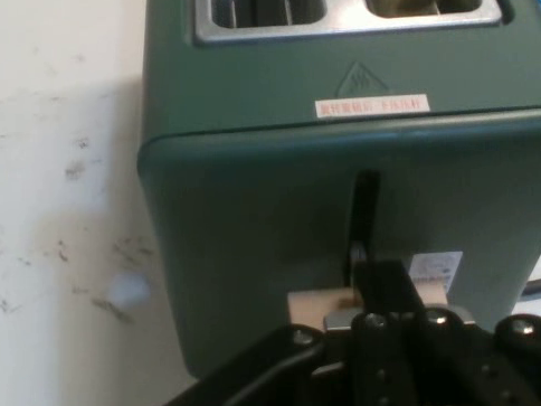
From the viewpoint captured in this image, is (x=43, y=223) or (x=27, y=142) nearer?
(x=43, y=223)

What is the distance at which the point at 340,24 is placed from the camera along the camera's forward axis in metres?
0.201

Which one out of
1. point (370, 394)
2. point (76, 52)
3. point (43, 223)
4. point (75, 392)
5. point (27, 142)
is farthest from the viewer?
point (76, 52)

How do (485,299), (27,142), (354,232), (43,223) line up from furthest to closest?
(27,142) → (43,223) → (485,299) → (354,232)

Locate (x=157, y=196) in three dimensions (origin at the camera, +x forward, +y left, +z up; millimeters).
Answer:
(187, 32, 2)

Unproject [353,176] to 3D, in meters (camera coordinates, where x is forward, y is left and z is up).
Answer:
(0.185, -0.023, 0.007)

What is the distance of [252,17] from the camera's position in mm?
351

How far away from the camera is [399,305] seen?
152 mm

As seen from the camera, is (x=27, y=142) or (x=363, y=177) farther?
(x=27, y=142)

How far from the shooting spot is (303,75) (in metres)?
0.188

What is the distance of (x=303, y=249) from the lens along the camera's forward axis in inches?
8.33

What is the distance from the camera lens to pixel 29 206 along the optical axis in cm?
36.2

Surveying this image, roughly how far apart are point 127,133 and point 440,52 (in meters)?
0.239

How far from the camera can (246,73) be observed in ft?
0.622

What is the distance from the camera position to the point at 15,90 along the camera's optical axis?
416 millimetres

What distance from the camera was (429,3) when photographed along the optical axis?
0.726 feet

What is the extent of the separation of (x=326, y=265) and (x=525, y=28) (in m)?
0.094

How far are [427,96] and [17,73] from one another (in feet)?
1.050

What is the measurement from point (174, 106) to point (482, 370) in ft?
0.346

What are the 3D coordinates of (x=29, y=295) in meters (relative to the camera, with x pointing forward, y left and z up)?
(0.329, 0.117, -0.045)

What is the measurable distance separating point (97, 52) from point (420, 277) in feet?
0.951

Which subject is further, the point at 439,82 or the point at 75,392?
the point at 75,392

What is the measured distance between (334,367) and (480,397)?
0.035 meters
